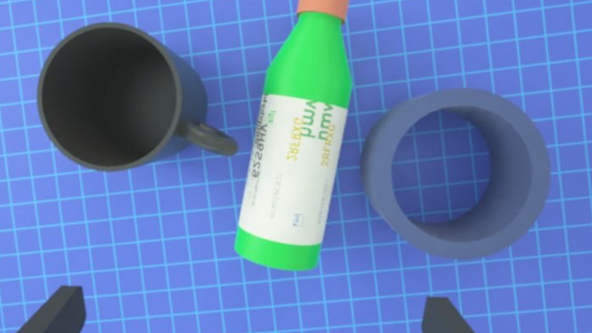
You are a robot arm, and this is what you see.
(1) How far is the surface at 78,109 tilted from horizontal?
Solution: 89 degrees
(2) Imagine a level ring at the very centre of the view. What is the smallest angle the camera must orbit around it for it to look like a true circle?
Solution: 5 degrees
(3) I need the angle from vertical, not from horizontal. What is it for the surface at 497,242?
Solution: 90 degrees
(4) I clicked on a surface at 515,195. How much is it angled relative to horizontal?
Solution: 90 degrees
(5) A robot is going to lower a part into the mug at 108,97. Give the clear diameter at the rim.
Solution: 7 cm
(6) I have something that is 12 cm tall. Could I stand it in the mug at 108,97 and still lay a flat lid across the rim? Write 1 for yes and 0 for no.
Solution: 0
